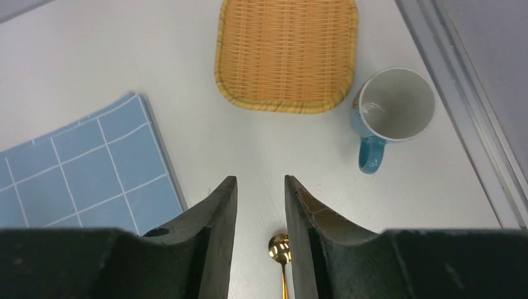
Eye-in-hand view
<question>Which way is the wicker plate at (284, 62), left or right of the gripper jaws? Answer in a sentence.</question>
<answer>From the hand's current position, the wicker plate at (284, 62) is to the right.</answer>
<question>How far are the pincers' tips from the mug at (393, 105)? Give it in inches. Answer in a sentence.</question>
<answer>The Euclidean distance from the gripper fingertips to the mug at (393, 105) is 11.4 inches.</answer>
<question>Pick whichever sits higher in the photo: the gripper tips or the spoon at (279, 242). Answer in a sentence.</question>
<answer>In the photo, the gripper tips appear higher than the spoon at (279, 242).</answer>
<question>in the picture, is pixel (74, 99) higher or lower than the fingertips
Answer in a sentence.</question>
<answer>In the picture, pixel (74, 99) appears higher than the fingertips.</answer>
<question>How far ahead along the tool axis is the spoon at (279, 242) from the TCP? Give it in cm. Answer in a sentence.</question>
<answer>Counting only the direction the gripper points, the spoon at (279, 242) is ahead of the jaw tips by 5.8 centimeters.</answer>
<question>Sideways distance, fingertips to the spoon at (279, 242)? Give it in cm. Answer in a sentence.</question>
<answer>Lining my fingers up with the spoon at (279, 242) takes a sideways move of 2.6 centimeters to the right.</answer>
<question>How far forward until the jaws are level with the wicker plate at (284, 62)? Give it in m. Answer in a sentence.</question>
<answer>Only counting the approach direction, the wicker plate at (284, 62) is forward of the fingertip plane by 0.274 meters.</answer>
